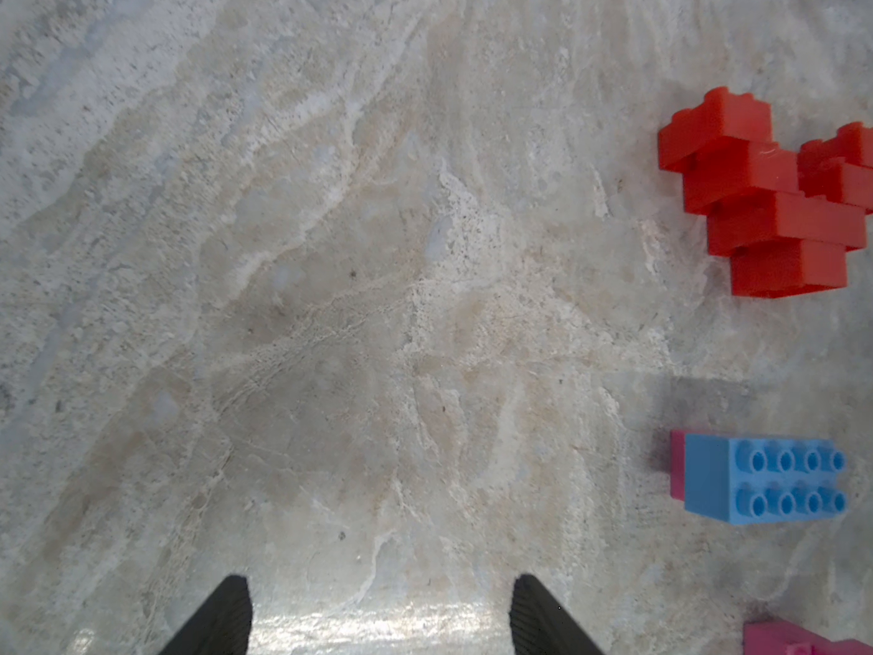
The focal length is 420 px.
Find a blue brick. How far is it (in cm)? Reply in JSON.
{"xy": [754, 480], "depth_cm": 16.9}
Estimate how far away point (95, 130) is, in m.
0.14
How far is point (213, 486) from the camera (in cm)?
14.7
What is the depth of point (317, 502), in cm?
15.7
